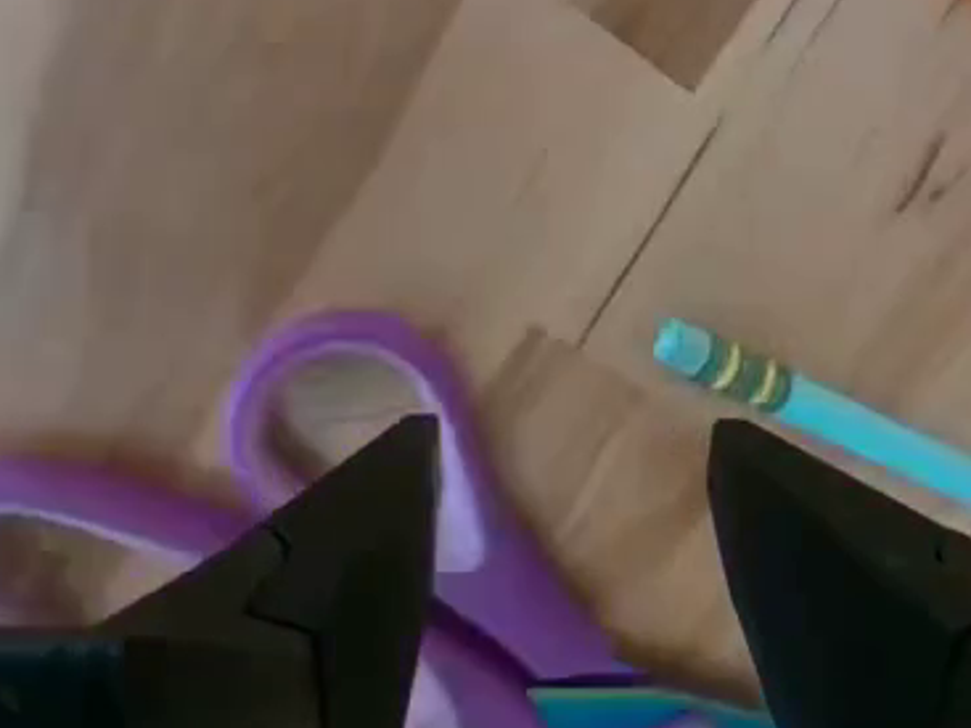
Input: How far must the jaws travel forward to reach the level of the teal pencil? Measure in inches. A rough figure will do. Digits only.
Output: 1
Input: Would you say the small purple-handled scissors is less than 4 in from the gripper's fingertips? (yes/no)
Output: yes
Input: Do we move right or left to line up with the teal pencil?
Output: right
